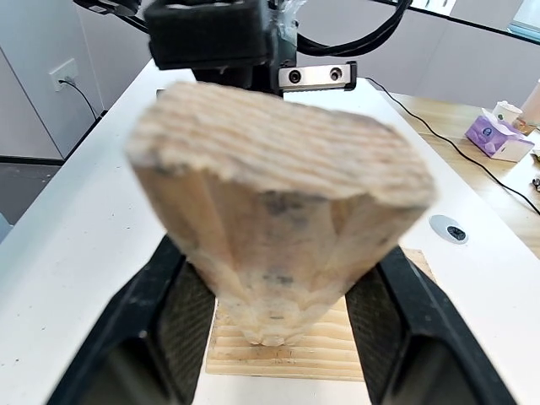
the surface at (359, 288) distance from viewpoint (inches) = 2.7
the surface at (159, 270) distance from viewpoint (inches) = 2.4
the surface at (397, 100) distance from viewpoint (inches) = 31.7
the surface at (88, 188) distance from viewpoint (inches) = 13.0
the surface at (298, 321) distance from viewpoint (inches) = 3.8
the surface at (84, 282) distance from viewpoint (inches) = 9.5
